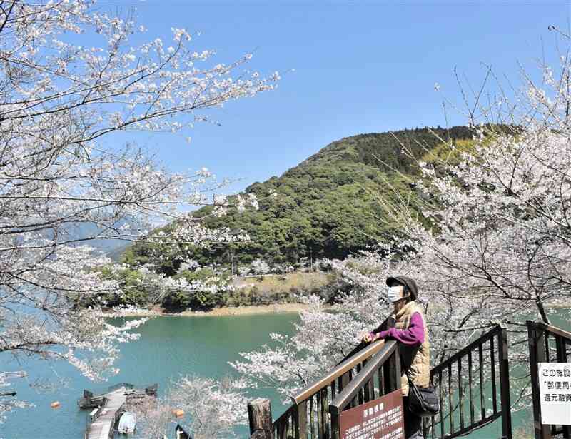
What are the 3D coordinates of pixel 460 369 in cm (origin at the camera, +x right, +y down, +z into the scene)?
(116, 100, 275)

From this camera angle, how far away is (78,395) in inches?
736

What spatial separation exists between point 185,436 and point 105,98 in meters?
12.4

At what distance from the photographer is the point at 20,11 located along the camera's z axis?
9.30ft

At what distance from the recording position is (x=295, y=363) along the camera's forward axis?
11.5 metres

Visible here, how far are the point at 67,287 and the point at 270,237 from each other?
4512 cm

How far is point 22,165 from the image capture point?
329 centimetres

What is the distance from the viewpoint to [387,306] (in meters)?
9.59

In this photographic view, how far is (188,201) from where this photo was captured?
3666mm

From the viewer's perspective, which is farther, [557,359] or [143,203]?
[143,203]

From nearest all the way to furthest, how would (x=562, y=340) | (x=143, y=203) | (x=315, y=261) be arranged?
(x=562, y=340), (x=143, y=203), (x=315, y=261)

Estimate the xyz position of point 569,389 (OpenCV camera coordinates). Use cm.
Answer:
(162, 97, 235)

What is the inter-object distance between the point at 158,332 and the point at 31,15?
29.5 m

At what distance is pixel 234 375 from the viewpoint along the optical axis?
61.7 feet

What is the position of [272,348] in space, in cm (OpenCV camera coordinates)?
(-75, 730, 2341)

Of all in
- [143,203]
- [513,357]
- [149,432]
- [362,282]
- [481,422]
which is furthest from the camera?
[149,432]

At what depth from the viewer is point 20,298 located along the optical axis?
15.1 feet

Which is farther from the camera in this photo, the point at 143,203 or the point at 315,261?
the point at 315,261

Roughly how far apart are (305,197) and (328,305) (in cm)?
2227

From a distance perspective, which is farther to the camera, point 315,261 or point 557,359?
point 315,261

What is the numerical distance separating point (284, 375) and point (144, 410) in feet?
29.9

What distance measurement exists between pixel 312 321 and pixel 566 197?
8445mm

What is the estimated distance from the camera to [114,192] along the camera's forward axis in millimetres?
3514
